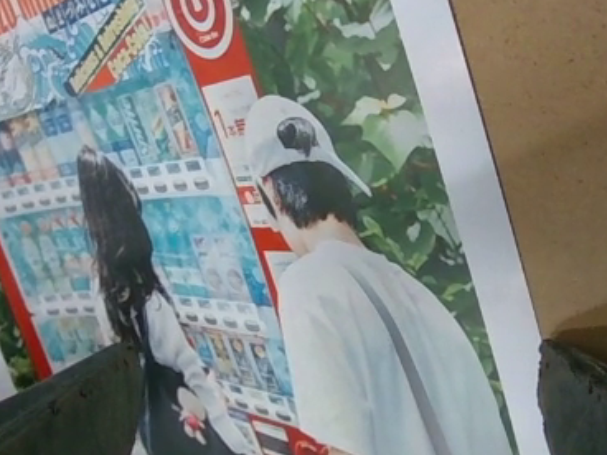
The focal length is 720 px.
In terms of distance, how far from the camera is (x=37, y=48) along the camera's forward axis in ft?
0.831

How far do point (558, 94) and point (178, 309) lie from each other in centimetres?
17.5

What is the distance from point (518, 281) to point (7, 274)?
0.275 m

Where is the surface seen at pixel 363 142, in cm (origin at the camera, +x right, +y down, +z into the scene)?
(1.4, -1.9, 16.3)

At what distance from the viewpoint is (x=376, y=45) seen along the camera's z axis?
0.485ft

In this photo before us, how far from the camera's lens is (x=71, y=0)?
22.7 centimetres

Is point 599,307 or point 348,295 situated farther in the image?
point 348,295

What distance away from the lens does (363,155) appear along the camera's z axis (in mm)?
164

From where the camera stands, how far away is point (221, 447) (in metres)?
0.284

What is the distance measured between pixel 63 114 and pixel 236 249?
0.297 ft

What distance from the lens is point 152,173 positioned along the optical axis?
23.7cm

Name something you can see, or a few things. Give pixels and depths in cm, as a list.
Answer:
- board (578,76): 11.7 cm

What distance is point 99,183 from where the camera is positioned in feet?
0.867

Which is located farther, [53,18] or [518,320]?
[53,18]

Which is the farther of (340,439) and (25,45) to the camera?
(25,45)

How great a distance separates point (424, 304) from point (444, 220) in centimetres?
2.6

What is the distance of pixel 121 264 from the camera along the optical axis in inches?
10.99

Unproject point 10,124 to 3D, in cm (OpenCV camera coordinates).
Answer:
(-11.5, -4.1, 29.0)
